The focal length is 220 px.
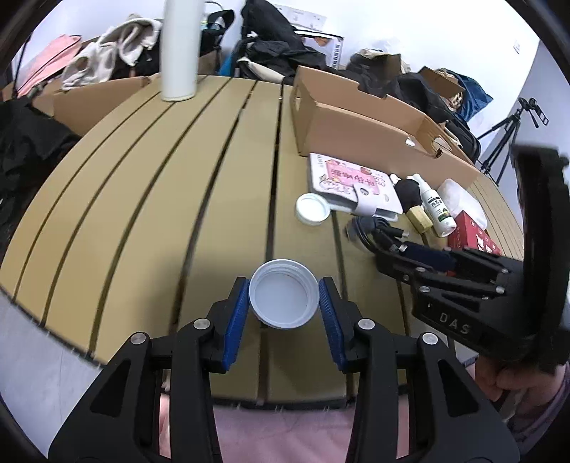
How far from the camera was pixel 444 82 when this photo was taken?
46.2 centimetres

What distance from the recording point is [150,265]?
0.135 metres

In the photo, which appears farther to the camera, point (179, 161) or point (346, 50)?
point (346, 50)

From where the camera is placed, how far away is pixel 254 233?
17.2 centimetres

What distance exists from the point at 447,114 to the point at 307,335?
0.683m

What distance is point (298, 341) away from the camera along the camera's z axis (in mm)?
130

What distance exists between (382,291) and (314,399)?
103 mm

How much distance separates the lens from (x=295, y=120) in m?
0.284

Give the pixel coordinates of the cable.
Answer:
[374,232]

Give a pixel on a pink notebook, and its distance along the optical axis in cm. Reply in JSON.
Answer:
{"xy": [353, 187], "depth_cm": 20.9}

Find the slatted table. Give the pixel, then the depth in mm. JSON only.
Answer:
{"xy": [143, 199], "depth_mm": 167}

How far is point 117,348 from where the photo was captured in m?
0.094

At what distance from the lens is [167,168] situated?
0.193m

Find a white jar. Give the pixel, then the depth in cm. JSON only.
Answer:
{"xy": [284, 298], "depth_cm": 11.4}

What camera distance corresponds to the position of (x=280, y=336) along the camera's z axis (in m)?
0.130

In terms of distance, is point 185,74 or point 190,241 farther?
point 185,74

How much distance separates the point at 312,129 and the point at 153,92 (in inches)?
12.68

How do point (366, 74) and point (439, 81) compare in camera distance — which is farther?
point (366, 74)

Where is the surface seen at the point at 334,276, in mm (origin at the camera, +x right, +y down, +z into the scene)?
(40, 38, 165)

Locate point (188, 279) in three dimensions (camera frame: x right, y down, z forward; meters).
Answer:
(-0.065, 0.035, 0.137)

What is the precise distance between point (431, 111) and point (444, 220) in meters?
0.465
